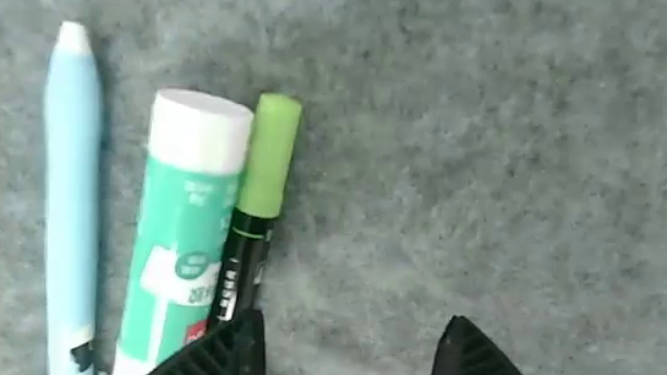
Can u tell how long the green highlighter is
(in cm) Round it.
Roughly 5 centimeters.

Find the distance between the green-and-white glue stick and the camera. (in cm) Round it.
Roughly 11 centimeters.

Estimate how far from the lens the light blue pen is. (in cm) Round it.
Roughly 12 centimeters.

